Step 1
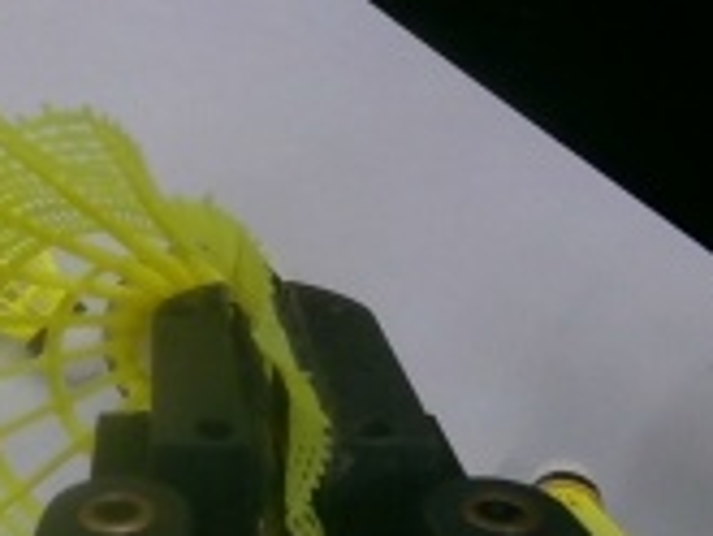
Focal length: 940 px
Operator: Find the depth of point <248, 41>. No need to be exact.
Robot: Approx. 21 inches.
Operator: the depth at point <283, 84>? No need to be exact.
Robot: Approx. 20 inches.
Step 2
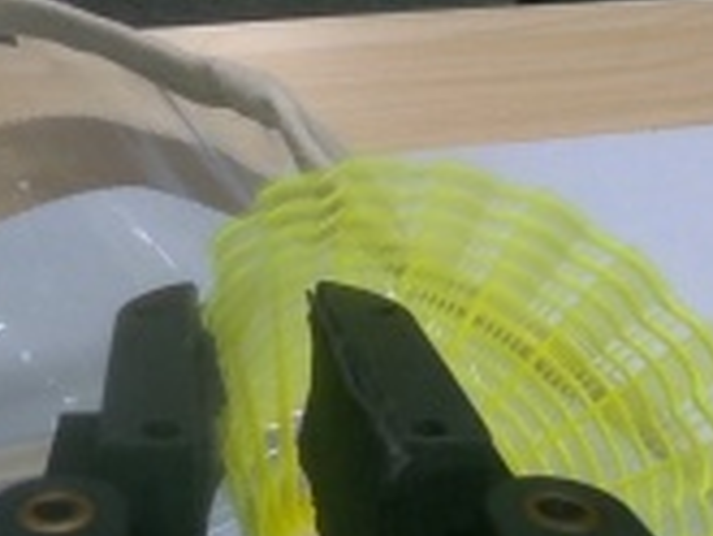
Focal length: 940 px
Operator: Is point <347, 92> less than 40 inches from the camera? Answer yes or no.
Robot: Yes.
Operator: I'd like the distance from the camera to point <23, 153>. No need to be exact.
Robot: Approx. 9 inches.
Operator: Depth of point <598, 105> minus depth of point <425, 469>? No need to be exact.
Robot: Approx. 16 inches.
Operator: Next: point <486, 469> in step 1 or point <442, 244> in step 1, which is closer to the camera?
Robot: Point <486, 469> in step 1.
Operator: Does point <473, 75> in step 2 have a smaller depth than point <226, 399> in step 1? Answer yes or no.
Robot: No.
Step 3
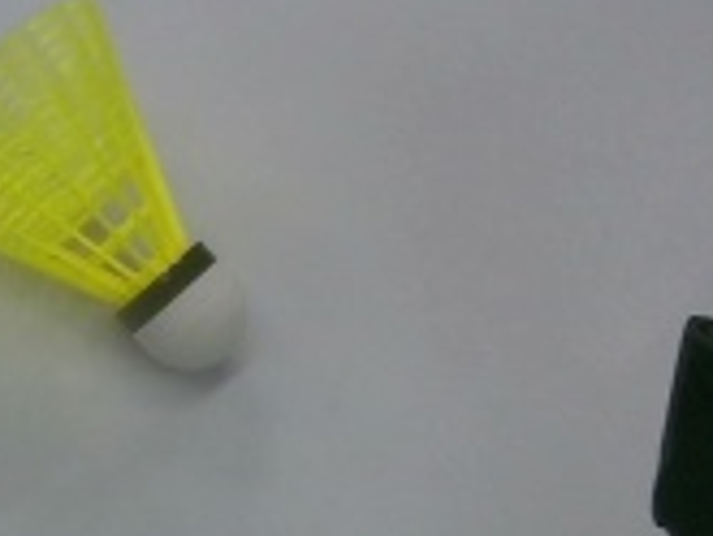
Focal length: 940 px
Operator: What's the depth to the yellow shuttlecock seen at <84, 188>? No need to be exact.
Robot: Approx. 8 inches.
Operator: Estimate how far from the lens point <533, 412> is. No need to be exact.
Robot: Approx. 10 inches.
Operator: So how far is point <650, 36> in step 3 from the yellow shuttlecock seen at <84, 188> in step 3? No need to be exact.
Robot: Approx. 10 inches.
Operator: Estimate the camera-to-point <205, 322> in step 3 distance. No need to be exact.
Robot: Approx. 8 inches.
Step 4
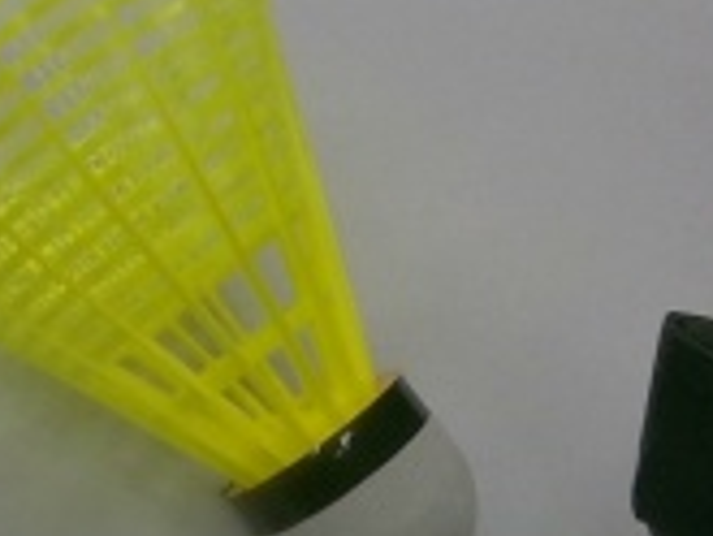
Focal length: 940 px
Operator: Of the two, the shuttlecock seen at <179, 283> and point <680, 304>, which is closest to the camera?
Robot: The shuttlecock seen at <179, 283>.
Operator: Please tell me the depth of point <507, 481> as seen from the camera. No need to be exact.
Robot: Approx. 6 inches.
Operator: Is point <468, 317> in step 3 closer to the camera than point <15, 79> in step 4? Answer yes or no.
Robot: No.
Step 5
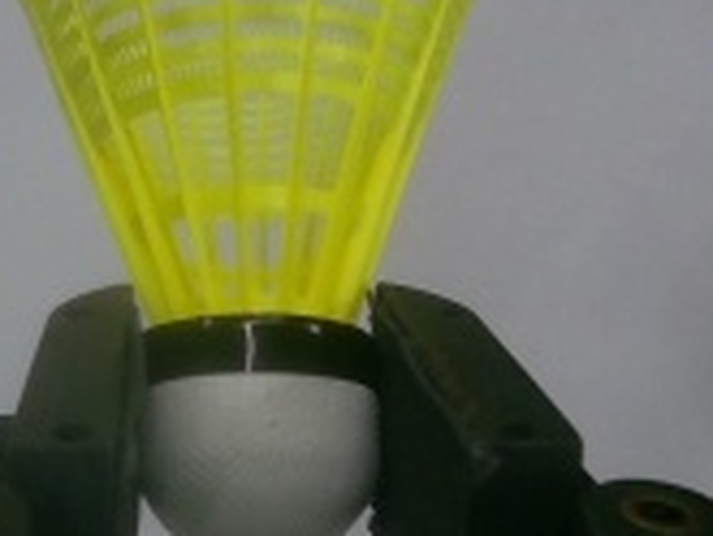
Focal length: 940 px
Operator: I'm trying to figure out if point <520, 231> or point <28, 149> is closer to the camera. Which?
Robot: Point <28, 149>.
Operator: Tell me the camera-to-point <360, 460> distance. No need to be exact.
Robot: Approx. 4 inches.
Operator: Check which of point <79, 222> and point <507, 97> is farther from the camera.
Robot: Point <507, 97>.
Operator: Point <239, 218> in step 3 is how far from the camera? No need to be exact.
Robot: Approx. 10 inches.
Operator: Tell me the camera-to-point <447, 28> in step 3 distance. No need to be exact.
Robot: Approx. 13 inches.
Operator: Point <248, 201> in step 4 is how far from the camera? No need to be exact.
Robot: Approx. 4 inches.
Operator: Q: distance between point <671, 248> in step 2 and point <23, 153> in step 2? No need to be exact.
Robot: Approx. 11 inches.
